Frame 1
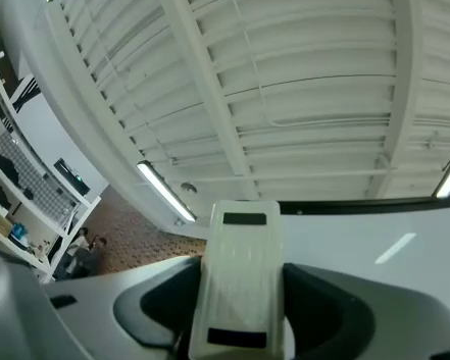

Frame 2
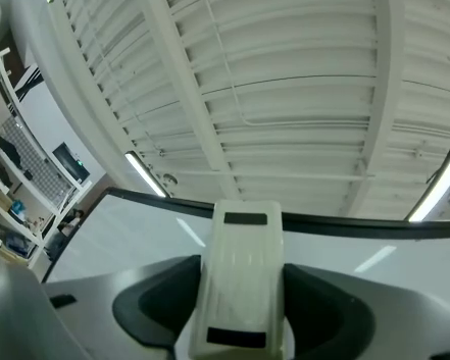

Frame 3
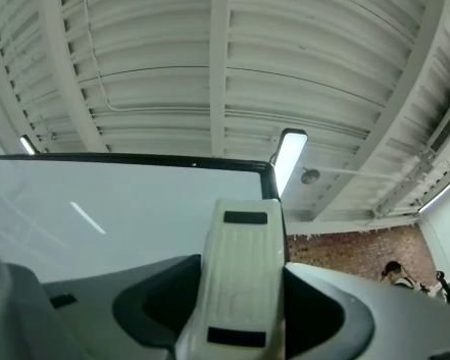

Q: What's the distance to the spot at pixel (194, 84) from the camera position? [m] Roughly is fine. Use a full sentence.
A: The estimated depth of the spot at pixel (194, 84) from the camera is 1.2 meters.
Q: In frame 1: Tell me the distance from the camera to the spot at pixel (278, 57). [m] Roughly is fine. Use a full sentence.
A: The distance between the lens and the spot at pixel (278, 57) is 0.9 meters.
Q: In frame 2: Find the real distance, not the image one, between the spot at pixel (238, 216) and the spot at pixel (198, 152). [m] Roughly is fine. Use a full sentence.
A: The straight-line distance between the spot at pixel (238, 216) and the spot at pixel (198, 152) is 1.9 meters.
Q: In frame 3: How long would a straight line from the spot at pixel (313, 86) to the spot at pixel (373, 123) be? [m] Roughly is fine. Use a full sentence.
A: The spot at pixel (313, 86) and the spot at pixel (373, 123) sit about 0.9 meters from each other.
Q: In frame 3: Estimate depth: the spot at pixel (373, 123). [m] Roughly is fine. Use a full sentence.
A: The estimated depth of the spot at pixel (373, 123) from the camera is 1.2 meters.
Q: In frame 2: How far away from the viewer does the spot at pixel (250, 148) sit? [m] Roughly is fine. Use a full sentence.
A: From the lens, the spot at pixel (250, 148) is about 1.6 meters away.
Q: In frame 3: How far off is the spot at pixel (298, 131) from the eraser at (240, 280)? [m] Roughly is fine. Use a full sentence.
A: Measured in 3D, the distance from the eraser at (240, 280) to the spot at pixel (298, 131) is 1.1 meters.
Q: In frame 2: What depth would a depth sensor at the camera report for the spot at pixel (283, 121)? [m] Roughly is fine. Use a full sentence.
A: Along the camera's viewing axis, the spot at pixel (283, 121) is 1.3 meters out.
